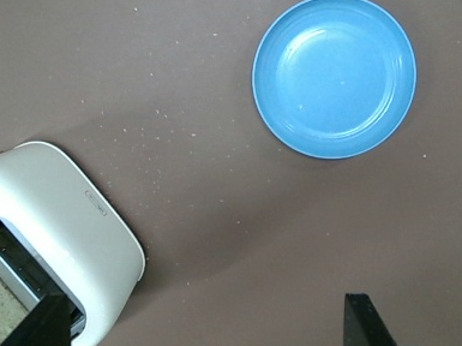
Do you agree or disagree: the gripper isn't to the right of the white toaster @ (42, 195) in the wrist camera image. Disagree.
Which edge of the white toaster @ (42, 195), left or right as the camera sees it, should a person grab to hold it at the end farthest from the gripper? Left.
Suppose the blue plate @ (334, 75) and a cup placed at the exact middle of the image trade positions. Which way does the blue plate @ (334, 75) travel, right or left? Left.
